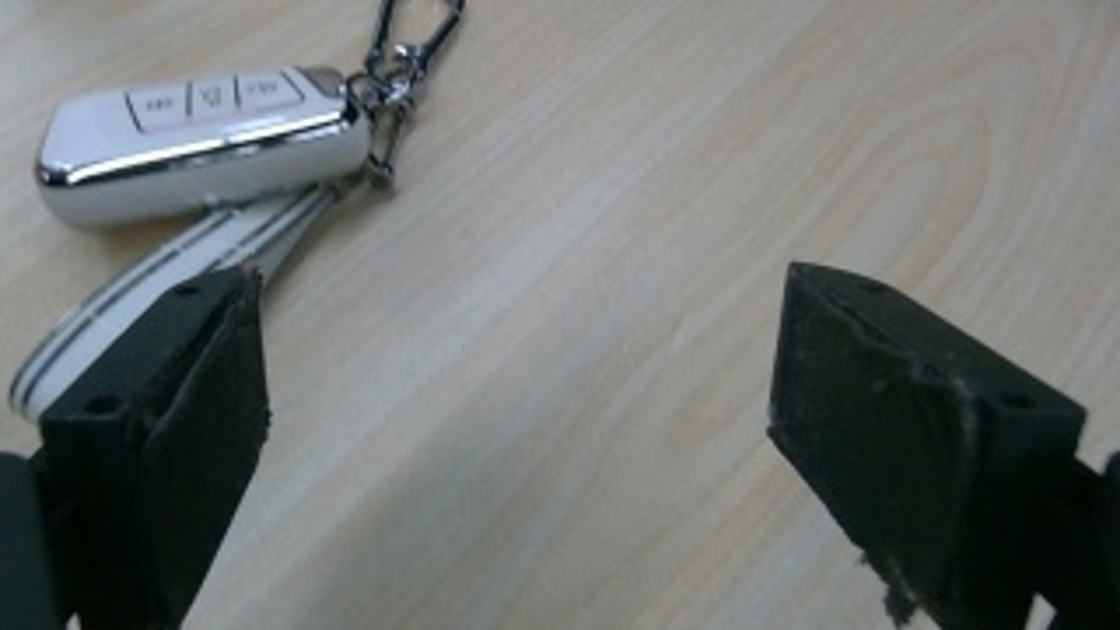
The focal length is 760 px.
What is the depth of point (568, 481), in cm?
14.3
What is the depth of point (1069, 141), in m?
0.19
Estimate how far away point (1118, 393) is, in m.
0.15
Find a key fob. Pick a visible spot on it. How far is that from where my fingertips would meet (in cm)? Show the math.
Where the fingertips would meet: at (527, 306), depth ≈ 11.4 cm
Key fob: at (187, 145), depth ≈ 15.1 cm
Forward = object depth - fingertip depth = 15.1 - 11.4 = 3.7 cm
Right of the fingertips ≈ -6.4 cm
Down from the fingertips ≈ -3.0 cm
Straight-line distance = √(forward² + right² + down²) = √(3.7² + (-6.4)² + (-3.0)²) = 8.0 cm
